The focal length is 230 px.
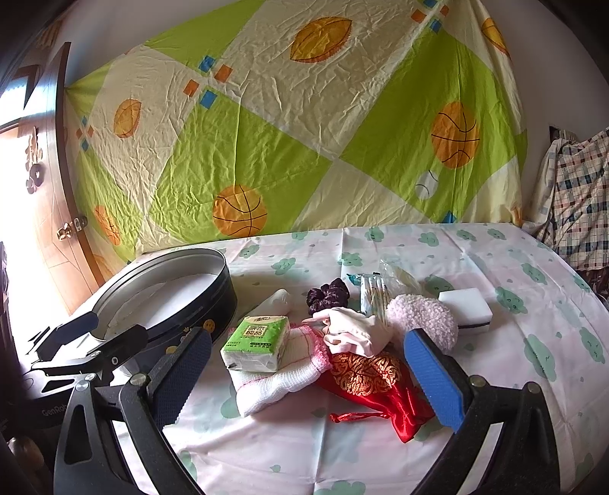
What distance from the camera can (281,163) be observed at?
0.475m

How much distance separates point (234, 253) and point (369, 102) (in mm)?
453

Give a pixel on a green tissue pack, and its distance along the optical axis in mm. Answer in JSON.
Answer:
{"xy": [257, 342], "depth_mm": 192}

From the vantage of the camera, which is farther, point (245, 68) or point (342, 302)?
point (245, 68)

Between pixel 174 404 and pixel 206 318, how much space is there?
0.693 ft

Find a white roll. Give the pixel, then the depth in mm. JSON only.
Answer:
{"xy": [276, 301], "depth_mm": 293}

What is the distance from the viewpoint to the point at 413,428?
12.5 cm

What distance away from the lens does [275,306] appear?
288 mm

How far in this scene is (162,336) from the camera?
8.62 inches

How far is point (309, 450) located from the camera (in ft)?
0.473

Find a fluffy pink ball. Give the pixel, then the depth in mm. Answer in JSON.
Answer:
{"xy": [426, 318], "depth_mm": 204}

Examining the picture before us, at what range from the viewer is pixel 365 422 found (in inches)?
6.28

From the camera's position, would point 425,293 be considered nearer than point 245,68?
Yes

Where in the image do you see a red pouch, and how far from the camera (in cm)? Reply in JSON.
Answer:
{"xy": [381, 384], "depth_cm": 16.7}

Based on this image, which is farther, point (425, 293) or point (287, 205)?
point (287, 205)

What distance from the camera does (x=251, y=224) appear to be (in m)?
0.572

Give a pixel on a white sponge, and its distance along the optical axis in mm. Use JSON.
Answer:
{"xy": [464, 305], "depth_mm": 220}

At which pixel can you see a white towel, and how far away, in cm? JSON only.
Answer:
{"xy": [273, 380], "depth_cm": 17.7}

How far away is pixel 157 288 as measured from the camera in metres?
0.419

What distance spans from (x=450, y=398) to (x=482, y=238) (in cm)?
48.0

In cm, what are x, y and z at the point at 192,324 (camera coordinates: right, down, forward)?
(-13.6, 7.4, 24.6)

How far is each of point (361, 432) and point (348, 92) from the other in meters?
0.543

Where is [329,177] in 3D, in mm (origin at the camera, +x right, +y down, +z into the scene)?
(50, -187, 494)
